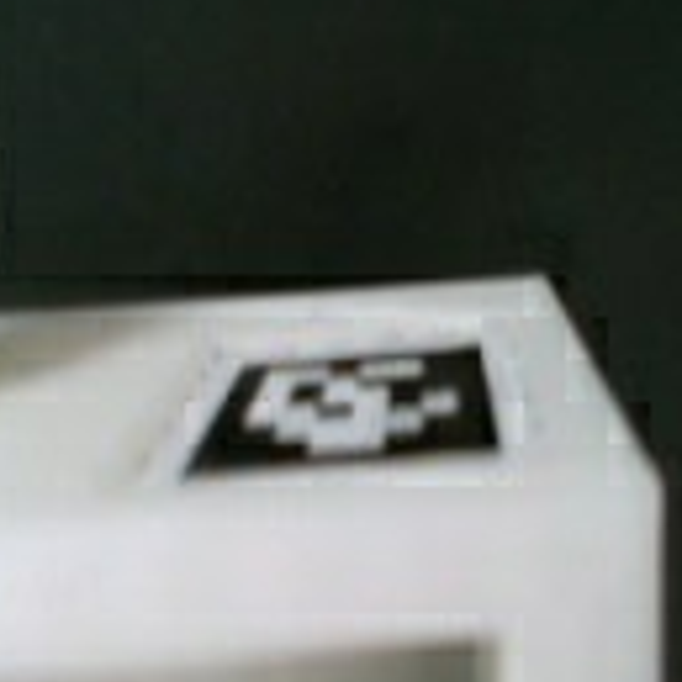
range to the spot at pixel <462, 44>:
0.129 m
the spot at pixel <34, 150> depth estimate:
0.138 m
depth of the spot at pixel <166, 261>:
0.138 m
